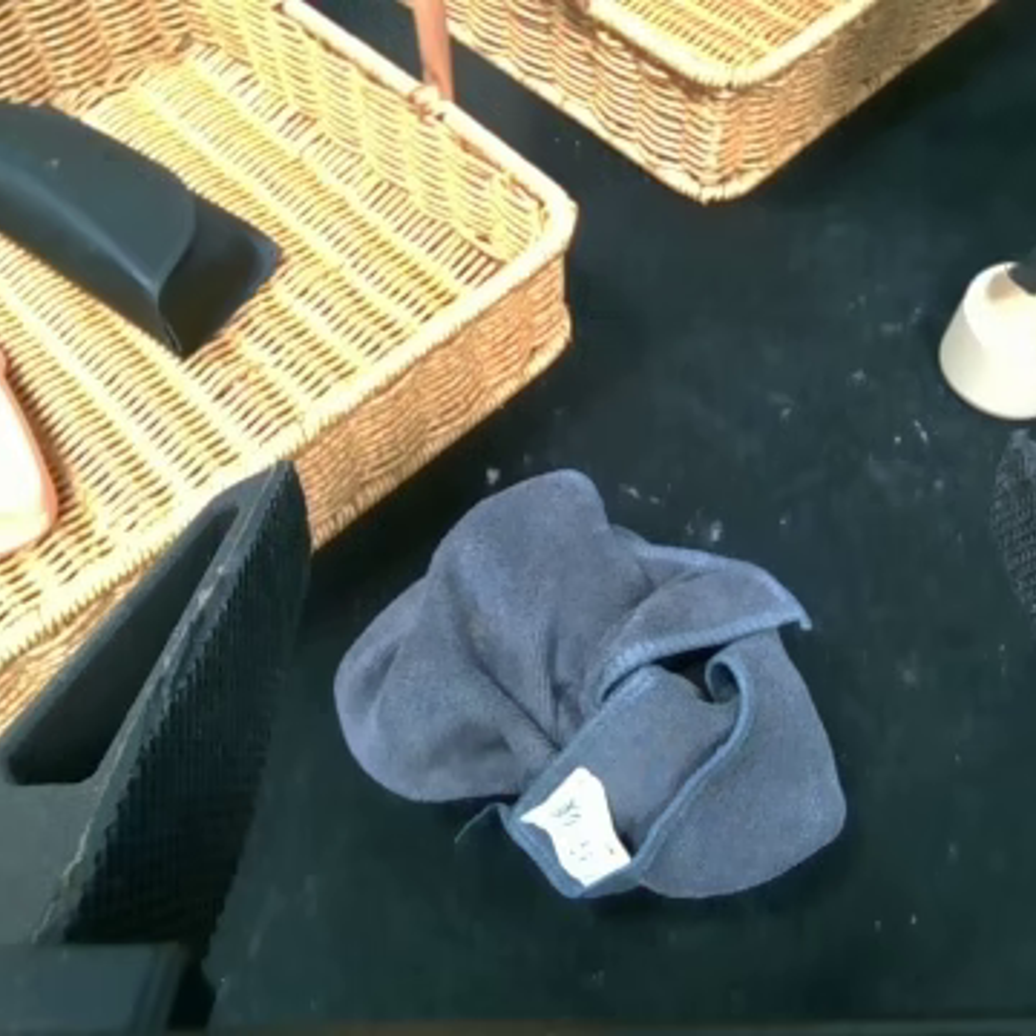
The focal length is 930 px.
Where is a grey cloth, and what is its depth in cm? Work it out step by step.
Position in the image: (576, 651)
Edges: (416, 584), (835, 836)
Apparent span = sqrt((835 - 416)**2 + (836 - 584)**2) = 489 px
Real span ~ 14.8 cm
Depth = focal length * real span / apparent span = 930 * 14.8 / 489 = 28.1 cm
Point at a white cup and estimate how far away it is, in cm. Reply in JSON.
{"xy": [1025, 341], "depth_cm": 36.7}
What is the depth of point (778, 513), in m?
0.366
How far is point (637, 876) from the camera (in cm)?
26.1
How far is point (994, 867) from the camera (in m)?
0.300
